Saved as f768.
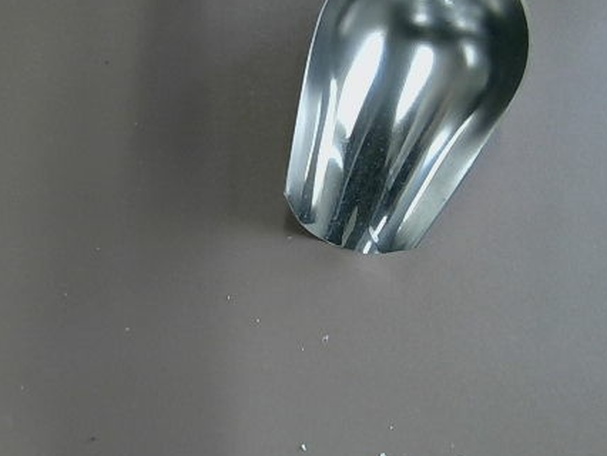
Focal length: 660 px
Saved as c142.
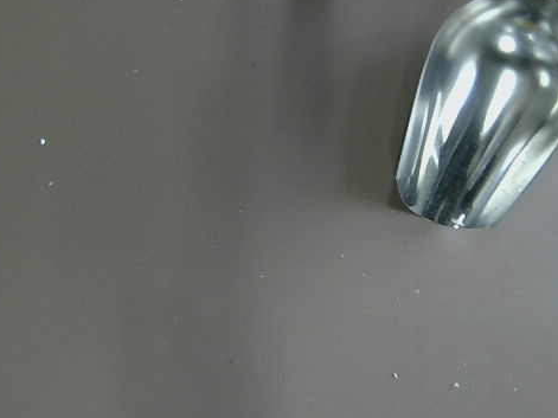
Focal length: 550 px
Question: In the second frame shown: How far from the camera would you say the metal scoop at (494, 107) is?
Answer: Roughly 332mm.

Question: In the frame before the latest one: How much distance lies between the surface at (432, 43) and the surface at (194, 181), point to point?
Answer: Roughly 135mm.

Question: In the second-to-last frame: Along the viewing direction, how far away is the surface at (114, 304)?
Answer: Approximately 332mm.

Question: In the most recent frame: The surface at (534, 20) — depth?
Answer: I'd estimate 318mm.

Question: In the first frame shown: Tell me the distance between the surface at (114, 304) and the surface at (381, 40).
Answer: approx 186mm

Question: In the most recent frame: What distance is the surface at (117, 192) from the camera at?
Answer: Close to 359mm.

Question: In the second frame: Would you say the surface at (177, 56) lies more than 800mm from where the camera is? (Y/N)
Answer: N

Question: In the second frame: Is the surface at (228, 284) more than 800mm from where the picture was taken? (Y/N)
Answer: N

